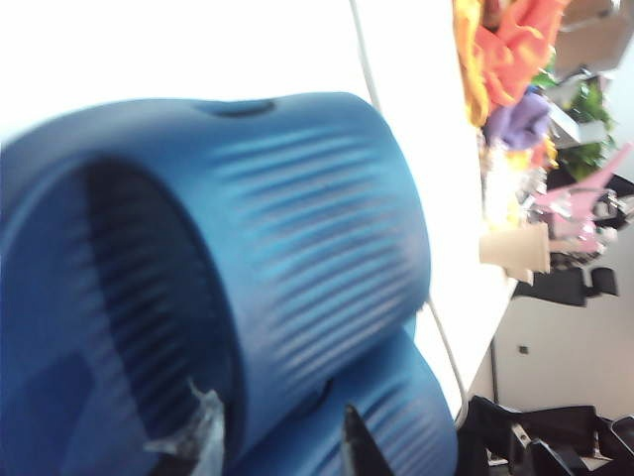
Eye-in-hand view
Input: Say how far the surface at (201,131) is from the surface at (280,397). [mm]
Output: 78 mm.
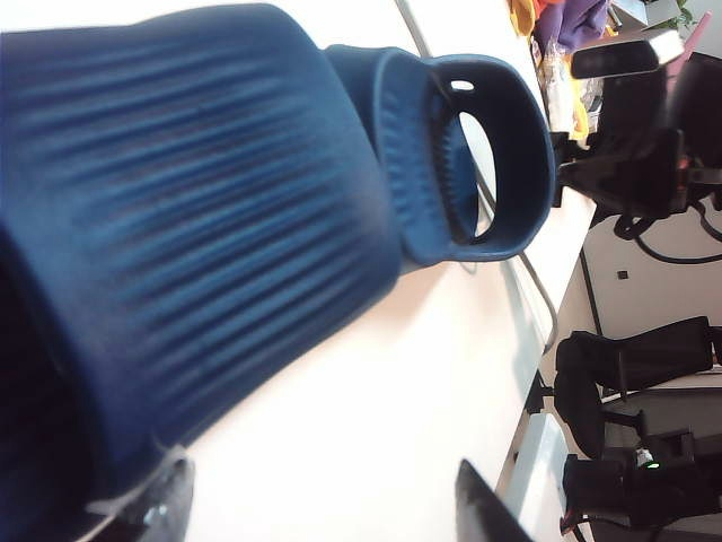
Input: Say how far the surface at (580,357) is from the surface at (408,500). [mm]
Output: 2519 mm.
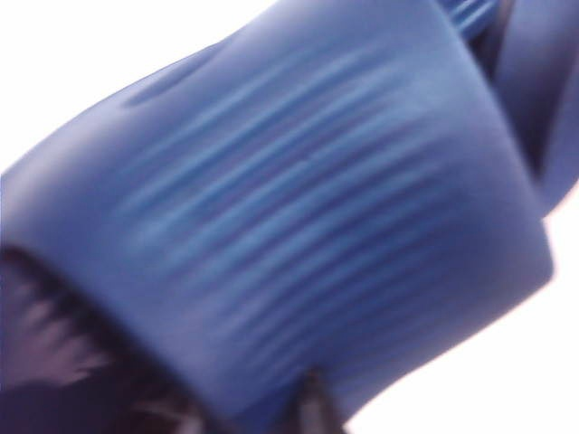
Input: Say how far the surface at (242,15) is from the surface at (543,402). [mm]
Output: 256 mm.
